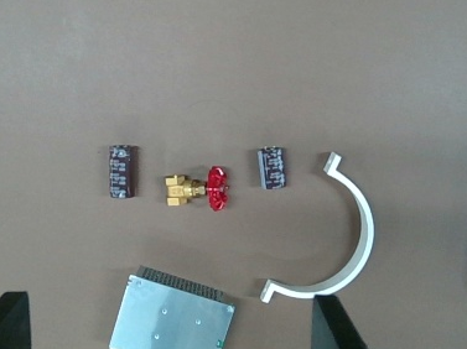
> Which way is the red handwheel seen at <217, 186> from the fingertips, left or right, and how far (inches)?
Estimate: 1.1 inches to the right.
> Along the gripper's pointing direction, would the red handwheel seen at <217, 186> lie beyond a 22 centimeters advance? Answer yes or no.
yes
